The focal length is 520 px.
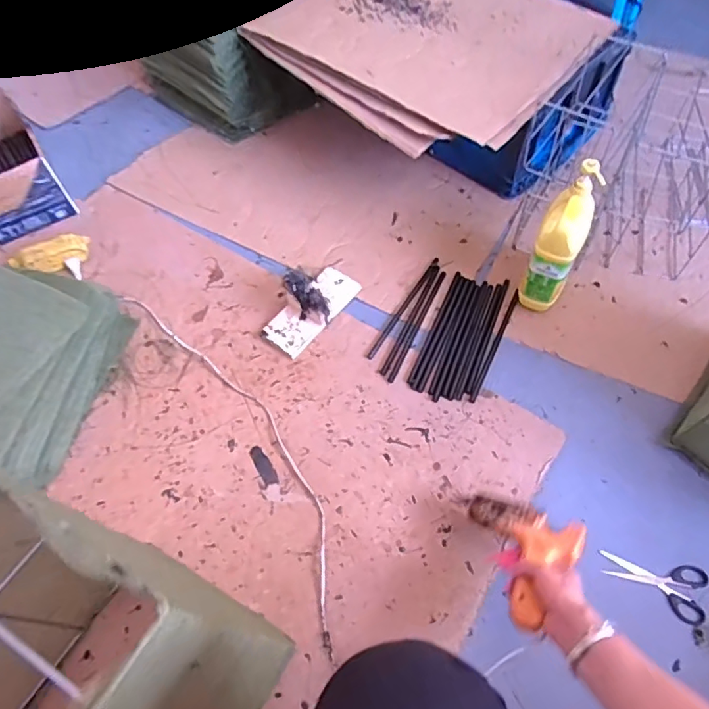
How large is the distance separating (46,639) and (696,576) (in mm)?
881

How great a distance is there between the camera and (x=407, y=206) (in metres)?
1.127

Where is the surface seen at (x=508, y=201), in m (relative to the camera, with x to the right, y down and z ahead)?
(0.335, -0.331, 1.128)

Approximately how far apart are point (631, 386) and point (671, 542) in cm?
26.5

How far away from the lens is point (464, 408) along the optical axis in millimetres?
875

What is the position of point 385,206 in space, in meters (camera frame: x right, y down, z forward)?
(0.069, -0.317, 1.135)

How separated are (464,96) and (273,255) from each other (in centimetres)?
46.9

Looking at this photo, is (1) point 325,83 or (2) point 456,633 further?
(1) point 325,83

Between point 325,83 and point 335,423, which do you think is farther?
point 325,83

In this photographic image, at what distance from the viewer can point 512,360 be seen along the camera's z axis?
917mm

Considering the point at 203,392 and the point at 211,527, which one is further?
the point at 203,392

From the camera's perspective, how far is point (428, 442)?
849 millimetres

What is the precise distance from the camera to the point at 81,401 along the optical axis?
903mm

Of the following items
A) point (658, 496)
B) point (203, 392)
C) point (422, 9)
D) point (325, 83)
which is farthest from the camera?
point (422, 9)

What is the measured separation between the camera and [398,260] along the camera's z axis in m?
1.054

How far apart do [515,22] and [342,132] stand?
1.427ft

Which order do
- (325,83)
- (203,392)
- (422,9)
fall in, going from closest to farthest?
(203,392) < (325,83) < (422,9)

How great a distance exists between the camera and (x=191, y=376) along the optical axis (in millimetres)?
935

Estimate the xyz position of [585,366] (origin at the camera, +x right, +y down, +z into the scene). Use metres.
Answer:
(0.421, 0.023, 0.922)

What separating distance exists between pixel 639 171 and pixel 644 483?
64.5 centimetres

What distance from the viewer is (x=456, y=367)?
915 millimetres

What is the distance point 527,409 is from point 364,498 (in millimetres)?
314

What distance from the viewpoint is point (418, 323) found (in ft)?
3.174
